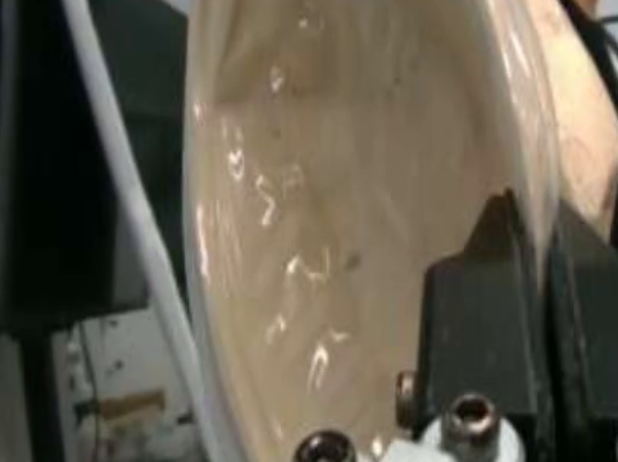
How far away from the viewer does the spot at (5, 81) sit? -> The camera is 1.016 m from the spot at (5, 81).
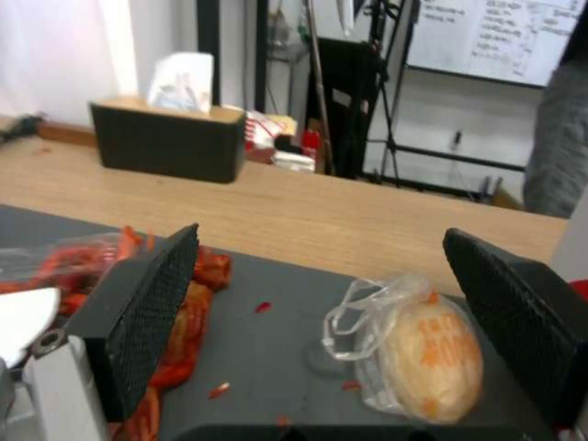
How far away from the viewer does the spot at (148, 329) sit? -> The camera is 0.083 m from the spot at (148, 329).
